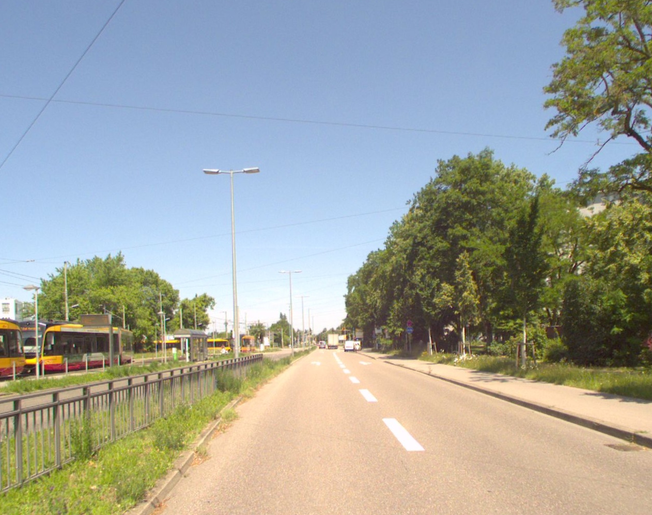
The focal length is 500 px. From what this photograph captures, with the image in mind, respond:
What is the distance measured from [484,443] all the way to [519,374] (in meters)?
12.3

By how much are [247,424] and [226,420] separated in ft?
1.67

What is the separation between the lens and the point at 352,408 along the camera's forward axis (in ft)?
36.1

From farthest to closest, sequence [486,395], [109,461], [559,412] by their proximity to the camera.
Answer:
1. [486,395]
2. [559,412]
3. [109,461]

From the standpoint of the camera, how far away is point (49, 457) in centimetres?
499

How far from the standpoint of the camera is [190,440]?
22.8 ft

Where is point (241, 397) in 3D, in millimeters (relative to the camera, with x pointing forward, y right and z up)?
(12902, -2258, -3660)

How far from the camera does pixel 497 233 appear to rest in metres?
39.3

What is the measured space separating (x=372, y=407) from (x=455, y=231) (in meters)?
28.5

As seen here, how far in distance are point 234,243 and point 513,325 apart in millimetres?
23176

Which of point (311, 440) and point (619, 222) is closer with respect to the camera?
point (311, 440)

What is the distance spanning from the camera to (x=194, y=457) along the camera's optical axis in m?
6.27

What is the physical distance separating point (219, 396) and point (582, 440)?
789 centimetres

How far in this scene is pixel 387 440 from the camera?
292 inches

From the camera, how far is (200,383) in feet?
38.1

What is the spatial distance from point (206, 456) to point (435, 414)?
543 cm

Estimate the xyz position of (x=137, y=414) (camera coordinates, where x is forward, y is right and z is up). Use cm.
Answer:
(907, -356, -291)

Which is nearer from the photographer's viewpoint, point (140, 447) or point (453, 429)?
point (140, 447)

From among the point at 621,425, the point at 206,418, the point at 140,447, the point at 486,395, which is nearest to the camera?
the point at 140,447

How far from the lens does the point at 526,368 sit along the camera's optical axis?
18487 mm

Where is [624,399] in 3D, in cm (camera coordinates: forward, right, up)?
(1096, 668, -313)

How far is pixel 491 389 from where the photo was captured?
1410 centimetres

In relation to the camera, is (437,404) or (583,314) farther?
(583,314)
